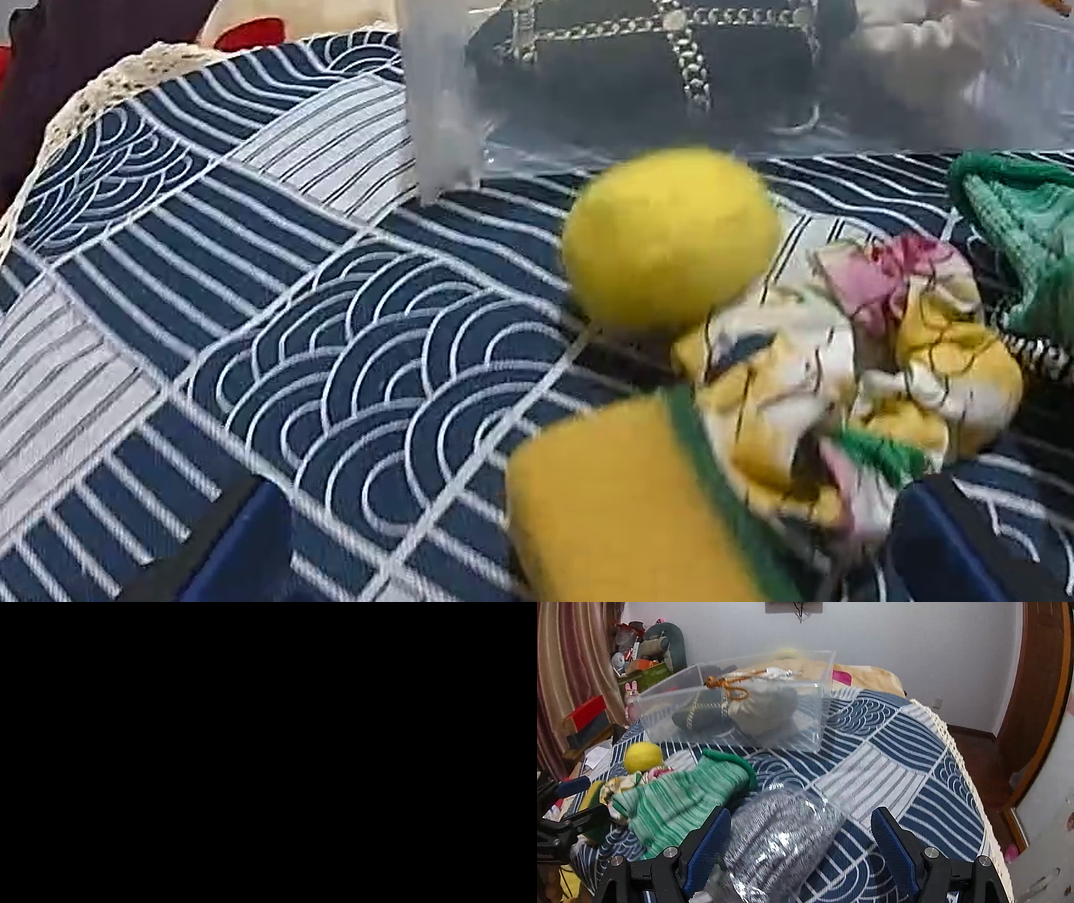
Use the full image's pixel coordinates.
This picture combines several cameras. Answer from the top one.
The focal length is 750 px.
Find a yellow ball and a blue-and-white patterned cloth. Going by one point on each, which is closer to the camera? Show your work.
Yellow ball: pixel (669, 237), depth ~ 14.6 cm
Blue-and-white patterned cloth: pixel (301, 266), depth ~ 19.4 cm
Comparison: 14.6 < 19.4
Closer: yellow ball
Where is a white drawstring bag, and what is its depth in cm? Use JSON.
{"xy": [928, 42], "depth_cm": 20.6}
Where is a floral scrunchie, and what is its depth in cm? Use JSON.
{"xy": [848, 373], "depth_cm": 12.9}
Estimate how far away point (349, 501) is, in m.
0.142
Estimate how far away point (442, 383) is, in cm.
16.5
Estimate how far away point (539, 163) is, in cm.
21.9
